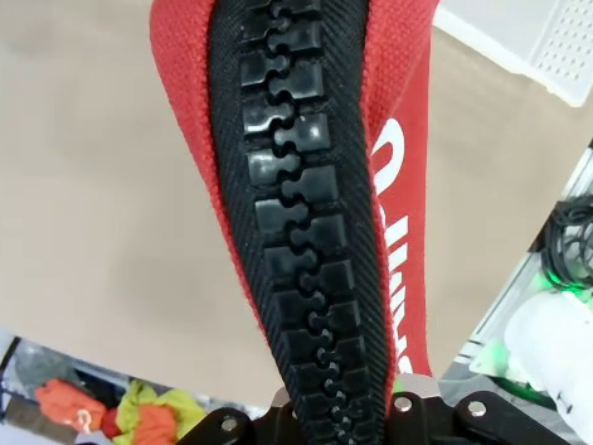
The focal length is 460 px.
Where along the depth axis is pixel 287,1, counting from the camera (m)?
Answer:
0.067
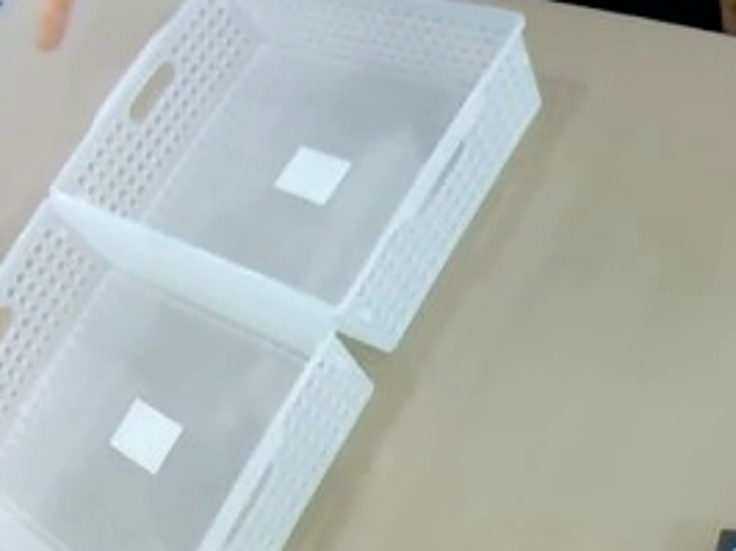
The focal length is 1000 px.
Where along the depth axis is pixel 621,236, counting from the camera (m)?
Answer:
0.559
